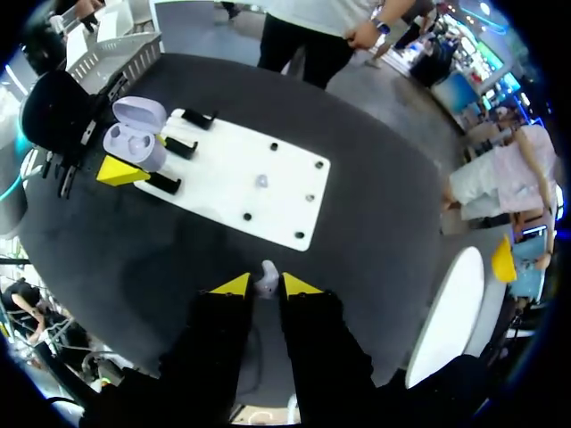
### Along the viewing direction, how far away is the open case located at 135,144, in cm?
9.6cm

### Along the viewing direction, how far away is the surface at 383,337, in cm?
26.7cm

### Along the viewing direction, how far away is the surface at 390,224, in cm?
31.1cm

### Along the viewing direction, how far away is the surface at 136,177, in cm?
11.2cm

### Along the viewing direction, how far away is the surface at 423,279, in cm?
30.3cm

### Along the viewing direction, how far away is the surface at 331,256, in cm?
28.3cm

